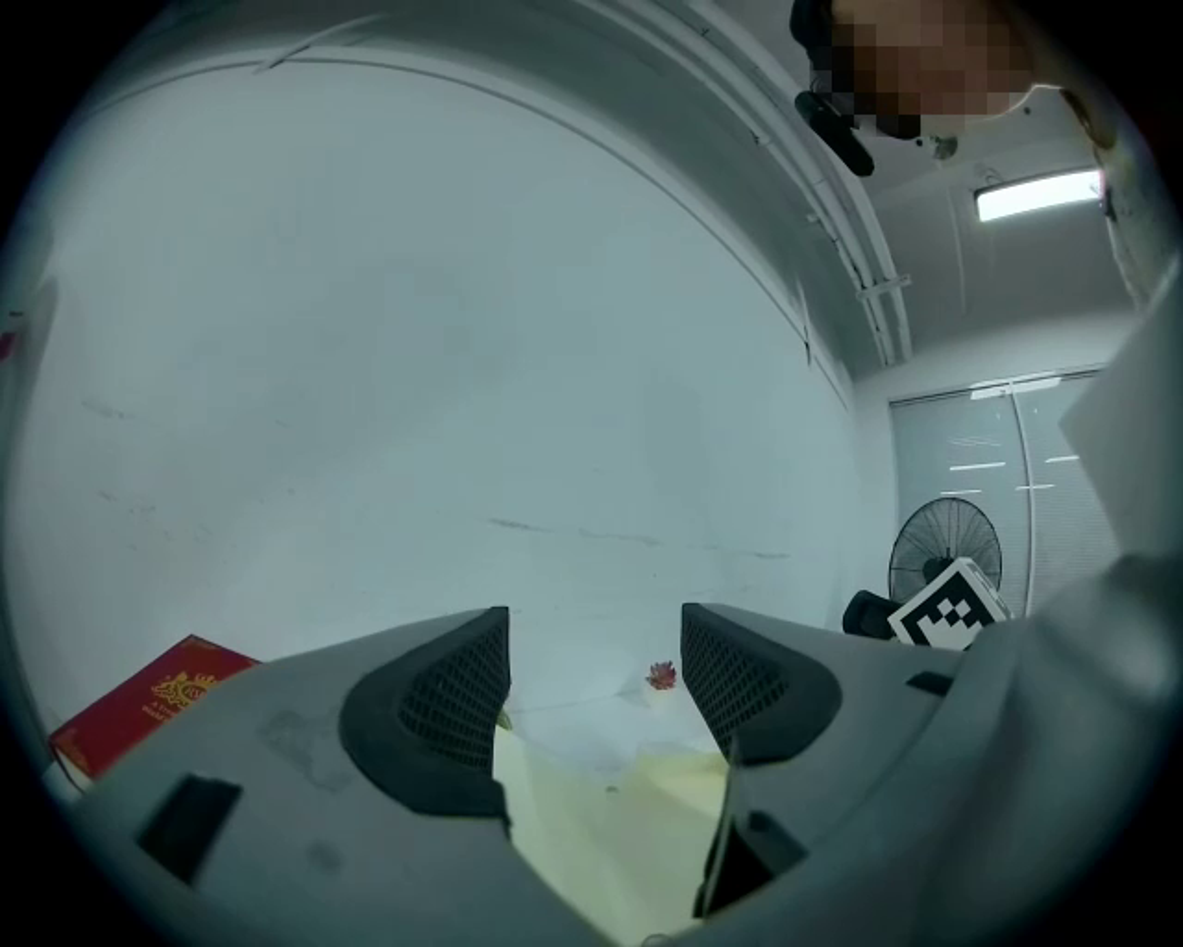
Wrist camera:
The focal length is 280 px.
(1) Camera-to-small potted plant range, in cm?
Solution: Measured from the camera, the small potted plant is 43.2 cm away.
